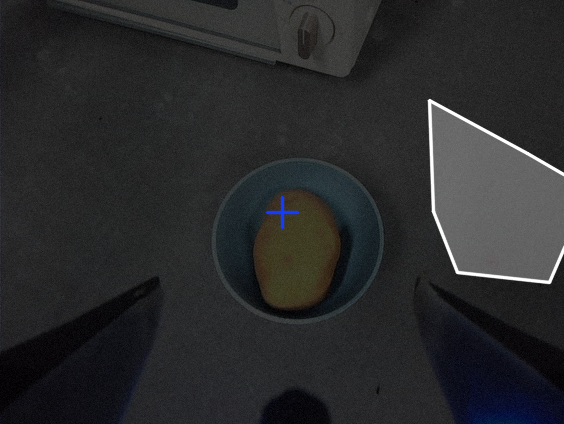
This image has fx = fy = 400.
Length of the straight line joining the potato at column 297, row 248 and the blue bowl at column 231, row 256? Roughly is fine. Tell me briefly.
I get 54 mm.
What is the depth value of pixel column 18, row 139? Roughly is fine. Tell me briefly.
Depth: 389 mm.
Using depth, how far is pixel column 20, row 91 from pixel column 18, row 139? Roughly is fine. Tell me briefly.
Around 59 mm.
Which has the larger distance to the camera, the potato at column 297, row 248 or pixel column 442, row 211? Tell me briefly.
pixel column 442, row 211
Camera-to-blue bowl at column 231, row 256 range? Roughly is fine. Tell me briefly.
295 mm.
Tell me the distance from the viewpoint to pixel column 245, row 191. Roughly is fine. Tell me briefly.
Estimated at 306 mm.
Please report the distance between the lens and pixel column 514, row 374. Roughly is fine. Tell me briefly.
I'd estimate 85 mm.
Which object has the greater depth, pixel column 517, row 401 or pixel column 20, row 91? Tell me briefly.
Pixel column 20, row 91.
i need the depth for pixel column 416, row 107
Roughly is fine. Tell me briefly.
I'd say 371 mm.
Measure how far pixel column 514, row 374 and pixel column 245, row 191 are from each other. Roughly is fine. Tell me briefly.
roughly 241 mm
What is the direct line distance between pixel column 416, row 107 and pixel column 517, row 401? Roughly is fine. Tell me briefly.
Roughly 325 mm in a straight line.
